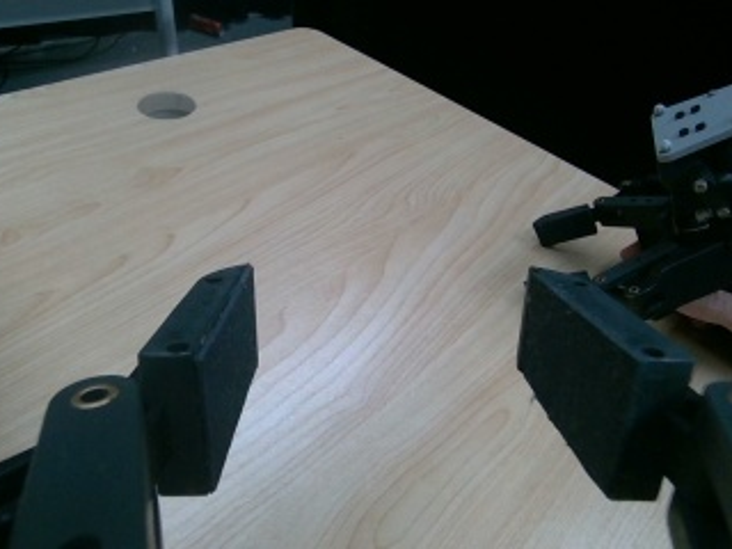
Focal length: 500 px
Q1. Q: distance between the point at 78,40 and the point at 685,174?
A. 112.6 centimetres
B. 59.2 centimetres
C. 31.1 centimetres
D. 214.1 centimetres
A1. D. 214.1 centimetres

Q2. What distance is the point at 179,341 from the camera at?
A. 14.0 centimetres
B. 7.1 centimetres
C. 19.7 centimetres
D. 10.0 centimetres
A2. B. 7.1 centimetres

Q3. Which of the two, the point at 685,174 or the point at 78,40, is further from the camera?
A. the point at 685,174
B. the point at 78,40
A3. B. the point at 78,40

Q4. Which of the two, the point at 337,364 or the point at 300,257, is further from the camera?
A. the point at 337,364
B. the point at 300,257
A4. B. the point at 300,257

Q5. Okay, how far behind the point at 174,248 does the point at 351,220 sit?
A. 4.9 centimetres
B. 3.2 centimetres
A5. A. 4.9 centimetres

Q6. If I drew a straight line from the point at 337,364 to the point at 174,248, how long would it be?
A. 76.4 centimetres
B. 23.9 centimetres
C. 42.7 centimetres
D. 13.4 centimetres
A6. D. 13.4 centimetres

